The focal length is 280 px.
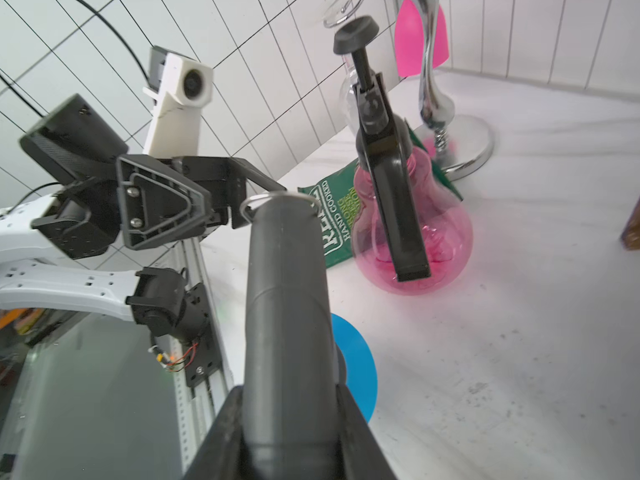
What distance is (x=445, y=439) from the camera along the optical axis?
0.997 ft

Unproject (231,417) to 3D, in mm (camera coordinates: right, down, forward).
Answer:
(-25, 45, 74)

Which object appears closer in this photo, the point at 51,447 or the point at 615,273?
the point at 615,273

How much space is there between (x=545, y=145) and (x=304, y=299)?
1.762 ft

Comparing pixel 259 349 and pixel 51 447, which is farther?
pixel 51 447

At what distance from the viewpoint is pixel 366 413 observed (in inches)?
7.56

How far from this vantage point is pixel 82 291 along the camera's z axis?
1.235ft

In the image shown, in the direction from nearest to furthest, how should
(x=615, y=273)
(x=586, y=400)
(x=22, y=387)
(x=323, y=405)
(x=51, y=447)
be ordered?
(x=323, y=405) < (x=586, y=400) < (x=615, y=273) < (x=51, y=447) < (x=22, y=387)

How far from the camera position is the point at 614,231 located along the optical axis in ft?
1.192

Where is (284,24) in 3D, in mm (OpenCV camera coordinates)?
(-79, -439, 606)

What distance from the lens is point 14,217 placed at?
277 millimetres

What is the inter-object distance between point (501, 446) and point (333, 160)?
54.3 cm

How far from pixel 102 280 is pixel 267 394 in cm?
46.0

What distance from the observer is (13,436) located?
542 millimetres

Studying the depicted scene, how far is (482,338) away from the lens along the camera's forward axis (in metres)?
0.346

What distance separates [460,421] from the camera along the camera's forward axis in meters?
0.308

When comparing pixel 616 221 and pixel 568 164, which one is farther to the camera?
pixel 568 164

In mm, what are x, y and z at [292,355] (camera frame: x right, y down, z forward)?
(-8, 29, 75)

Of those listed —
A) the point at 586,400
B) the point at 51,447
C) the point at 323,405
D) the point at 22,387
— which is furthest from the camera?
the point at 22,387

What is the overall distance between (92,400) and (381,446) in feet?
1.900

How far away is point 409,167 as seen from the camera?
289 mm

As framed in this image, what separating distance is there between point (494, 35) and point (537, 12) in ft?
0.277

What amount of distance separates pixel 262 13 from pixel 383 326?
0.614 metres
